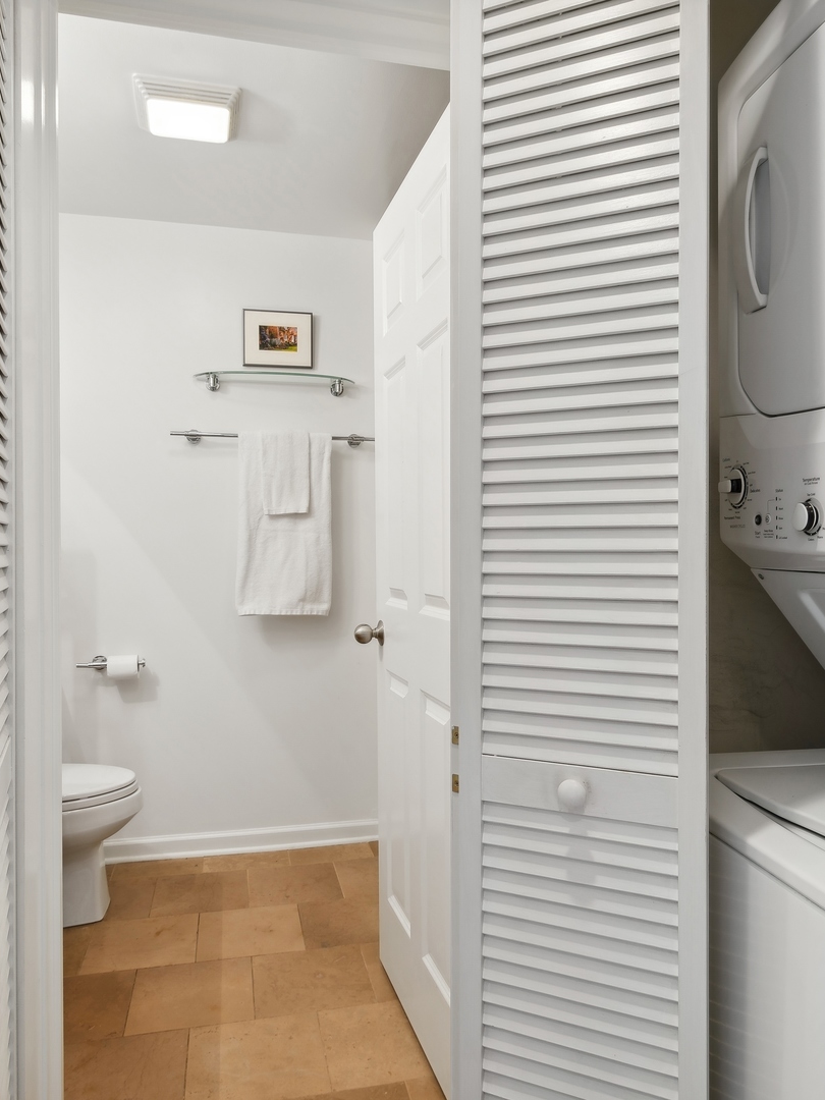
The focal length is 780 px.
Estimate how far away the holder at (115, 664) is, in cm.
288.4
